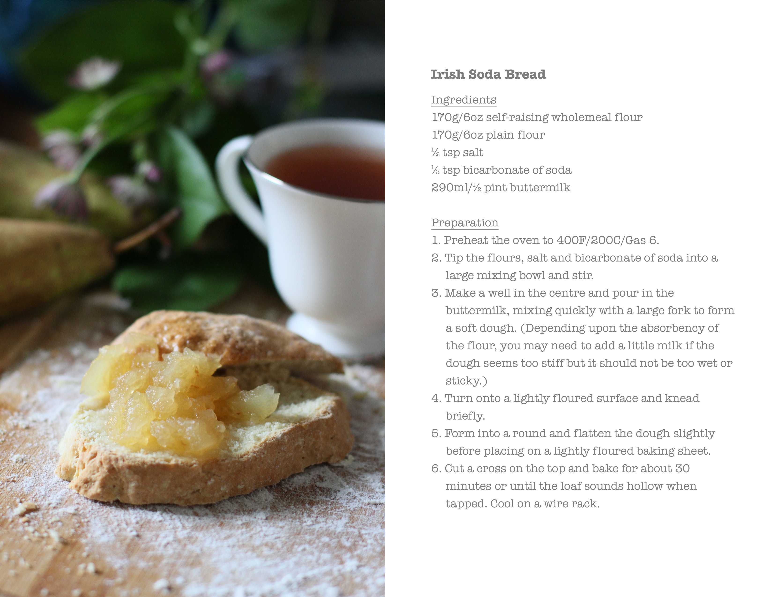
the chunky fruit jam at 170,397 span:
53 millimetres.
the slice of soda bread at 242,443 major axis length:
87 millimetres.
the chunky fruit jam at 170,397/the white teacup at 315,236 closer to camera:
The chunky fruit jam.
